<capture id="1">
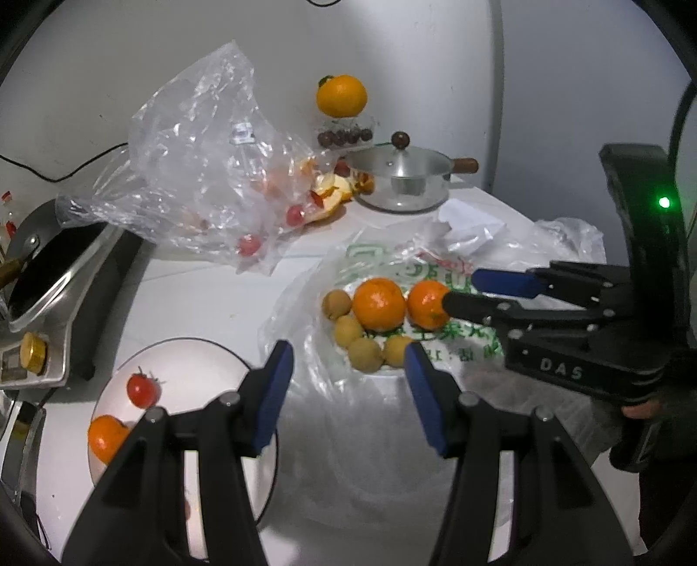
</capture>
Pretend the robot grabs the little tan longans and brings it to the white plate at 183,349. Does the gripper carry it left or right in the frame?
left

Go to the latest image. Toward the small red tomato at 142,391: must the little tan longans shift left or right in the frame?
left

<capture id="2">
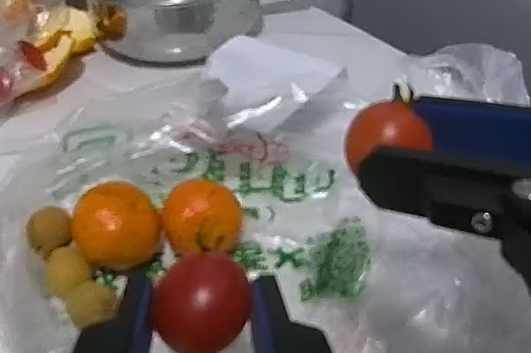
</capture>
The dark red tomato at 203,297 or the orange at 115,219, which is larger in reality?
the orange

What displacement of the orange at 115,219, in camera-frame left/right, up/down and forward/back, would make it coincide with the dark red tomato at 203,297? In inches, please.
1.6 inches right, 0.4 inches down, 4.1 inches back

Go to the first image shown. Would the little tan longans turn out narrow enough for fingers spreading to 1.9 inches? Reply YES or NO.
YES

